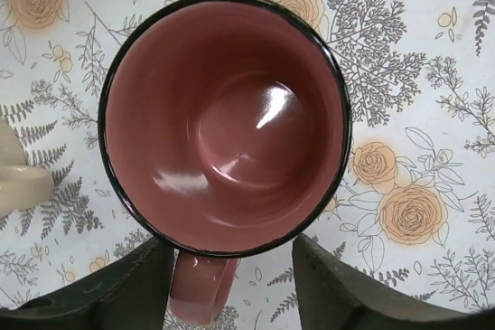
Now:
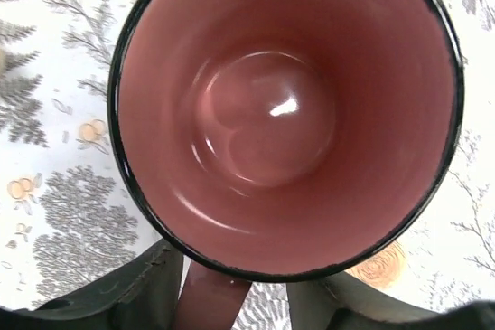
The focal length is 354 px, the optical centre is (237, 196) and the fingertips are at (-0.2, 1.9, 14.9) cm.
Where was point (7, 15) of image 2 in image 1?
[46, 146]
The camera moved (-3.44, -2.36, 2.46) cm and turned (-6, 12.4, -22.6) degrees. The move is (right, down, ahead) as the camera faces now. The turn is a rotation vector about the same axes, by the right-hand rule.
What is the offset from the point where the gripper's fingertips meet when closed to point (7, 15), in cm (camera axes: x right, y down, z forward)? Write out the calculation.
Same point in image 1: (46, 146)
Lens distortion: small
Without the rotation = (46, 146) rotated by (6, -12.4, 22.6) degrees = (-24, -3)
Shift in x = -24 − 7 = -31 px
Pixels from centre = -24 − 237 = -261 px
Depth = (focal length × move right − pixels from centre × move ahead) / shift = (354 × (-3.44) − (-261) × 2.46) / (-31) = (-1217.76 − (-642.06)) / (-31) = -575.7 / (-31) = 18.6 cm
Right of the camera ≈ -12.2 cm
Down from the camera ≈ -9.7 cm
Offset = (right, down, depth) − fingertips = (-12.2, -9.7, 18.6) − (-0.2, 1.9, 14.9) = (-12.0, -11.6, 3.7) cm
Between the fingers? no
